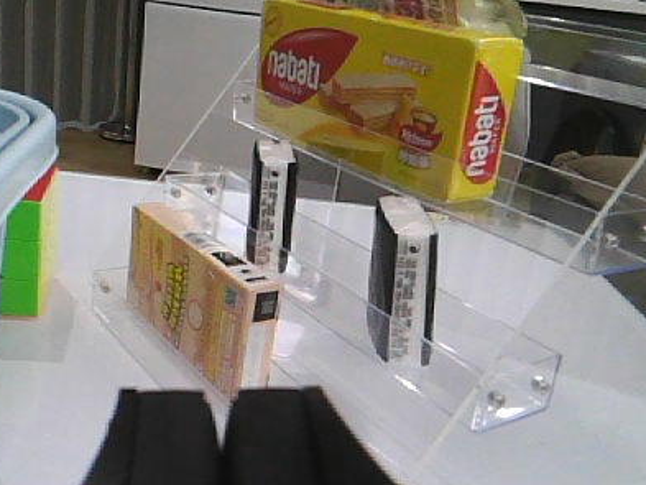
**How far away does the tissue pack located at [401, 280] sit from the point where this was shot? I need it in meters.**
~0.400 meters

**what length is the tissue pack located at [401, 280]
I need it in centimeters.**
~8.4 centimeters

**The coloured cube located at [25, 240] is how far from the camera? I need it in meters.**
~0.558 meters

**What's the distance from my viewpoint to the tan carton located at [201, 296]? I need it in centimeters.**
~50.1 centimeters

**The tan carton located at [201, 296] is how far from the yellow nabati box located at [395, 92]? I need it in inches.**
~6.6 inches

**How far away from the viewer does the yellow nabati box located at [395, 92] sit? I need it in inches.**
~18.4 inches

